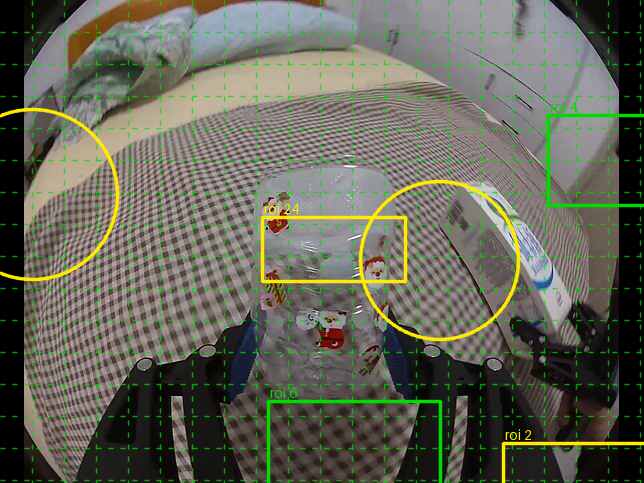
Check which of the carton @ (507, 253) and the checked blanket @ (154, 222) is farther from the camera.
the checked blanket
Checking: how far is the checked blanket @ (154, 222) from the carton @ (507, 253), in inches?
About 16in apart.
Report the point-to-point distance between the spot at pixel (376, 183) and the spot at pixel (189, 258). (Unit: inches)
Straight line: 8in.
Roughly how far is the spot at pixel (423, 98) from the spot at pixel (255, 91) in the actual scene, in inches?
Around 19in.
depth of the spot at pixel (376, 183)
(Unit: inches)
It's roughly 4in from the lens.
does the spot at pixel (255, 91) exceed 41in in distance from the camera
No.
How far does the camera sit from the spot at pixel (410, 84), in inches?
About 21in.
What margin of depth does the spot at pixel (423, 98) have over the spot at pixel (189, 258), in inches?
13in, approximately.
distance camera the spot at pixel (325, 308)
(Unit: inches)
Close to 3in.
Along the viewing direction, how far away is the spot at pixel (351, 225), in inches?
3in, roughly.
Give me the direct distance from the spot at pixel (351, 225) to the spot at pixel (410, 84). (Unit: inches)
Estimated: 29in.
